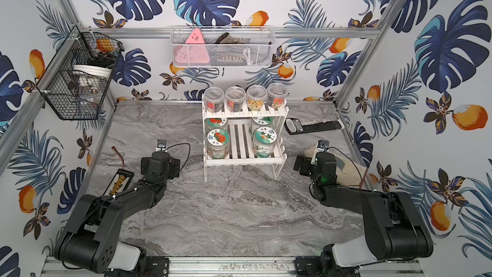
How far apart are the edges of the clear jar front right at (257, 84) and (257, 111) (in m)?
0.090
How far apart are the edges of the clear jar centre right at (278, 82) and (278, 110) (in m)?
0.095
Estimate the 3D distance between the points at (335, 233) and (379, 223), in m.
0.429
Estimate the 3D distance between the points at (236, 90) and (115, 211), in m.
0.528
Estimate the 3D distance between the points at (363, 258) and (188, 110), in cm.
91.1
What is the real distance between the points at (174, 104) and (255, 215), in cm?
68.5
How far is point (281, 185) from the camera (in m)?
0.955
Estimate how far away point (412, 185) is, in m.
0.807
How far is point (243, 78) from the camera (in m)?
1.169
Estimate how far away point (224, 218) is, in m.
0.869
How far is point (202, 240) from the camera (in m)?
0.825
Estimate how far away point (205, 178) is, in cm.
94.3
